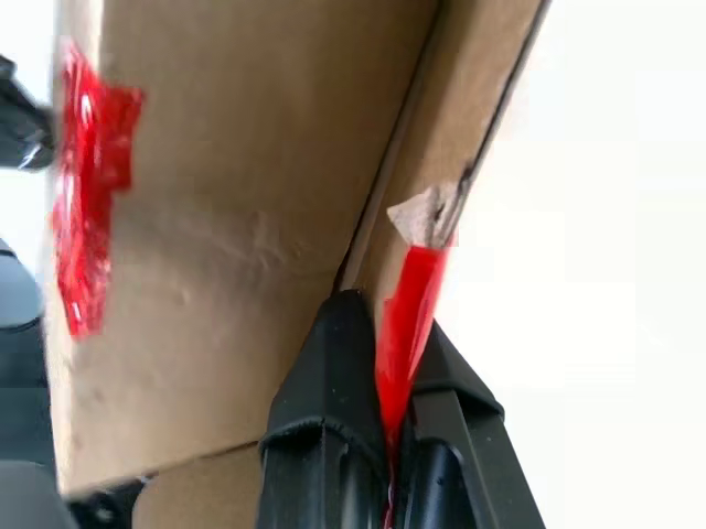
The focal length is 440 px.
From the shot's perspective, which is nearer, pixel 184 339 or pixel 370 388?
pixel 370 388

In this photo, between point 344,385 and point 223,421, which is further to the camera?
point 223,421

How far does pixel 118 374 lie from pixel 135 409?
0.01 metres

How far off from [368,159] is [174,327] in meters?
0.05

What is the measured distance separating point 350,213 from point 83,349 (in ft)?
0.18

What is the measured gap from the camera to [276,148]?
73mm

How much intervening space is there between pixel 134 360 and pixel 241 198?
0.04m

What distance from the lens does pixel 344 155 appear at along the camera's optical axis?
0.08 metres

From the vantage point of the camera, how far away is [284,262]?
86mm

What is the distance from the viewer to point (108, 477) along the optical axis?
0.09 m

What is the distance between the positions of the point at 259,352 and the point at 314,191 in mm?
36

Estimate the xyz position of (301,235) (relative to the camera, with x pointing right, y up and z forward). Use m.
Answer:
(-0.008, 0.005, 0.086)

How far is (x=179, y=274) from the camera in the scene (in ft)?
0.25

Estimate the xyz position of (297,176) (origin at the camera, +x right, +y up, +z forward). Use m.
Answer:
(-0.009, 0.016, 0.079)

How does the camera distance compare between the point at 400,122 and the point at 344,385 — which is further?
the point at 400,122

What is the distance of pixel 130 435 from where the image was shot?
8.9 centimetres

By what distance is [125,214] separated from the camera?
6.7 cm

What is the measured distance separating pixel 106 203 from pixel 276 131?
2.8cm

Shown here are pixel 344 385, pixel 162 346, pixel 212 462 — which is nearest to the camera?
pixel 344 385

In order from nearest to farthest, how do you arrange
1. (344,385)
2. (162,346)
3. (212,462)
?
(344,385) → (162,346) → (212,462)

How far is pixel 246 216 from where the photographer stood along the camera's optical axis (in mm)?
77

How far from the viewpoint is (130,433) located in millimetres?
89

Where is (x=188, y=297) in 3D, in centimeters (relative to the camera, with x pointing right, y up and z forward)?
(-2.8, -0.6, 7.8)
